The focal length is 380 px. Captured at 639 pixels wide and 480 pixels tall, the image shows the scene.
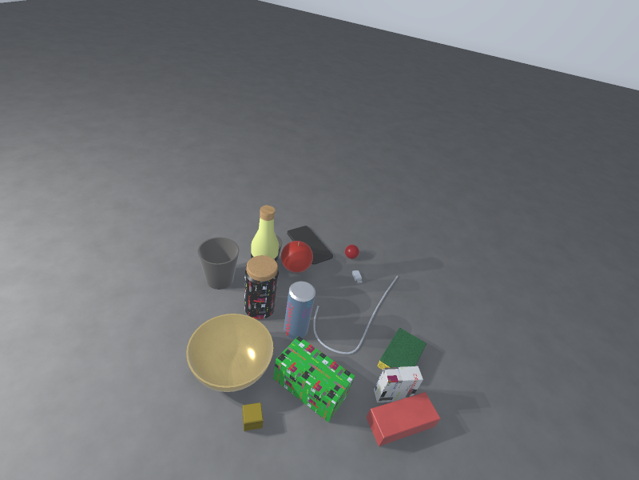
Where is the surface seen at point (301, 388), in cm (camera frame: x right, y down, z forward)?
(-3.3, 27.0, 68.6)

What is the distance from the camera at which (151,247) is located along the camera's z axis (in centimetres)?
95.9

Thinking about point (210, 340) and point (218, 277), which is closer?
point (210, 340)

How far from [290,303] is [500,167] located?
1278 mm

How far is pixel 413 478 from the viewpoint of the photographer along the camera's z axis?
63.8 centimetres

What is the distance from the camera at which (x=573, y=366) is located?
0.86 m

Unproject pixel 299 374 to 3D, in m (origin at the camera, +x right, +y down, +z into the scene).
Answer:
(-0.035, 0.240, 0.675)

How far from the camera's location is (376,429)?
0.67m

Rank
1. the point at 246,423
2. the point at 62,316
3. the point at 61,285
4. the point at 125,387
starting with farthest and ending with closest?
the point at 61,285
the point at 62,316
the point at 125,387
the point at 246,423

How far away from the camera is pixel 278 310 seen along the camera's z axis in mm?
867

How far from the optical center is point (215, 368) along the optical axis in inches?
28.83

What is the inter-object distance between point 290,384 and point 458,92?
2.23 m

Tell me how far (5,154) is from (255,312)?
1.00m

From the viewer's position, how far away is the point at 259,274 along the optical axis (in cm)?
75.2

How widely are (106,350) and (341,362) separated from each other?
1.526 feet

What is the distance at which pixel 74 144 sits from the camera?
1.27 metres
